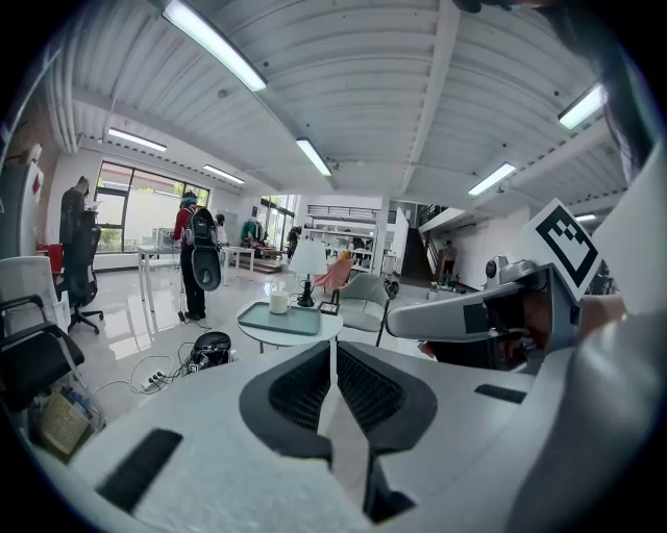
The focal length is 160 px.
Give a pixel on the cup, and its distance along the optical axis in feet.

column 279, row 302, 2 feet

